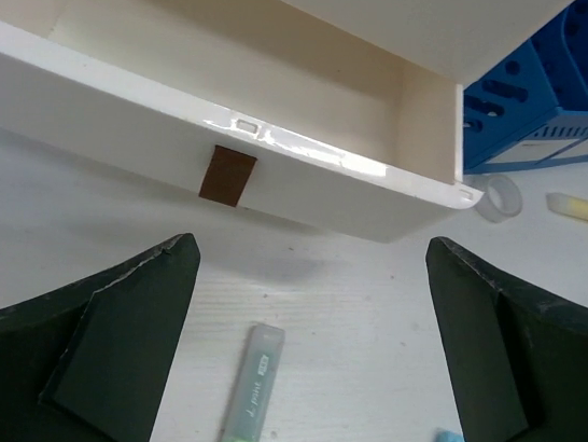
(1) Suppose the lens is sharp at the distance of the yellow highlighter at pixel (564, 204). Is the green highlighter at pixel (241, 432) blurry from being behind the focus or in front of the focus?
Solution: in front of the focus
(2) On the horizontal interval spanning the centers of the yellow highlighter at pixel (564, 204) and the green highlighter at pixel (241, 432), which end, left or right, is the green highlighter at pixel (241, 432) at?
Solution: left
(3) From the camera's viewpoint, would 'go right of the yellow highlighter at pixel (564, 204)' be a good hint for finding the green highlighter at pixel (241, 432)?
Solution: no
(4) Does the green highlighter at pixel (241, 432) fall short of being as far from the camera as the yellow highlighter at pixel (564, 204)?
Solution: yes
